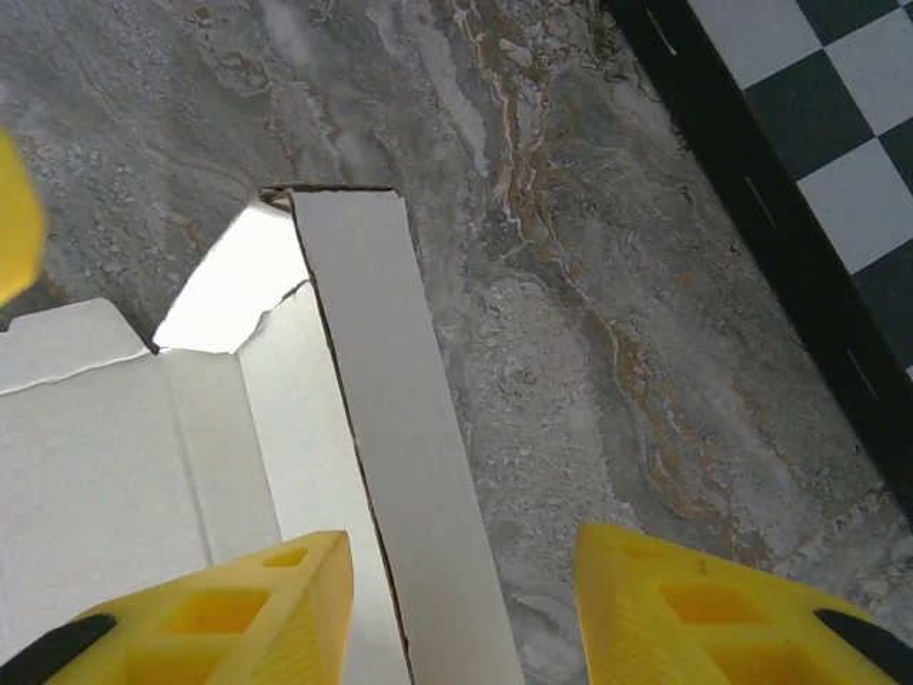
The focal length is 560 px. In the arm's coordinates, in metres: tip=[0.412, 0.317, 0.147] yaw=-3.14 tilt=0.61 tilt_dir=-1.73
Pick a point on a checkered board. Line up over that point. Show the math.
Checkered board: at (822, 67)
Going straight down, the gripper lands at: (460, 546)
Gap right in the image ≈ 0.149 m
Gap up in the image ≈ 0.154 m
Image right, in the arm's axes = (cos(yaw), sin(yaw)) = (cos(-3.14), sin(-3.14)) = (-1.000, -0.002)
Image up, in the arm's axes = (-sin(yaw), cos(yaw)) = (0.002, -1.000)
Move = gap right * image right + gap up * image up = 0.149 * (-1.000, -0.002) + 0.154 * (0.002, -1.000) = (-0.149, -0.154) m
Goal = tip + move = (0.412, 0.317) + (-0.149, -0.154) = (0.263, 0.163) m
Length of the move = sqrt((-0.149)^2 + (-0.154)^2) = 0.214 m
Lined up before the move (within 0.02 m)? 0.214 >= 0.02, so no
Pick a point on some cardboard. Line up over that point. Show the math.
Cardboard: at (173, 463)
Going straight down, the gripper lands at: (460, 546)
Gap right in the image ≈ -0.094 m
Gap up in the image ≈ 0.009 m
Image right, in the arm's axes = (cos(yaw), sin(yaw)) = (cos(-3.14), sin(-3.14)) = (-1.000, -0.002)
Image up, in the arm's axes = (-sin(yaw), cos(yaw)) = (0.002, -1.000)
Move = gap right * image right + gap up * image up = -0.094 * (-1.000, -0.002) + 0.009 * (0.002, -1.000) = (0.094, -0.009) m
Goal = tip + move = (0.412, 0.317) + (0.094, -0.009) = (0.506, 0.308) m
Length of the move = sqrt(0.094^2 + (-0.009)^2) = 0.094 m
Lined up before the move (within 0.02 m)? 0.094 >= 0.02, so no
